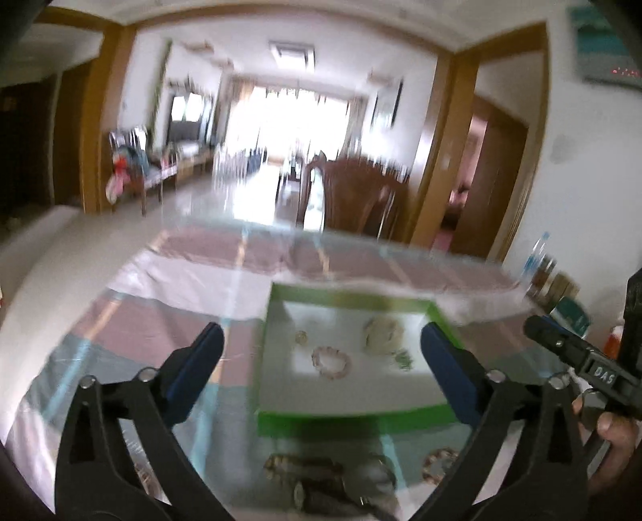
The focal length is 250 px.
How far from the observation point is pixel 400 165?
2952 mm

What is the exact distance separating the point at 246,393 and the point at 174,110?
442.7 centimetres

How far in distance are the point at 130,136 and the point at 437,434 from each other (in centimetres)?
370.6

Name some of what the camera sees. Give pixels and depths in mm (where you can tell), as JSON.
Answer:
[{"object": "wooden chair", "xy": [361, 192], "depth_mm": 1025}, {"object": "green box", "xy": [353, 419], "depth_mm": 185}, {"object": "table", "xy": [181, 321], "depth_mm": 319}, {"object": "pink bead bracelet", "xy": [331, 363]}]

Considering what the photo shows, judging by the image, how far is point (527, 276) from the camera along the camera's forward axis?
77.4 cm

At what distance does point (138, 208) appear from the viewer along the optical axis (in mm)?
2401

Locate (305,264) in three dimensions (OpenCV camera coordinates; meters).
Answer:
(-0.036, 0.024, 0.556)

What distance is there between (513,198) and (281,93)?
5174 millimetres

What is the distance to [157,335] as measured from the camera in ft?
0.917

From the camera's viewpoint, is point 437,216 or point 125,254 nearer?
point 125,254

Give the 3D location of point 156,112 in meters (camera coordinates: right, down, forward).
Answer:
(-2.424, -2.094, 2.568)

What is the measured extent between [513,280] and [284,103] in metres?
5.797

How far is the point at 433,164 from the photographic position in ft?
6.722

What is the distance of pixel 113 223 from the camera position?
6.430 ft

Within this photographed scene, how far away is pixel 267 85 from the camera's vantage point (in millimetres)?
4720

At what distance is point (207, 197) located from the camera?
10.443 feet

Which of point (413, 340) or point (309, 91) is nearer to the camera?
point (413, 340)

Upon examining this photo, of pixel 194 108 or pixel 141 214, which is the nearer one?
pixel 141 214
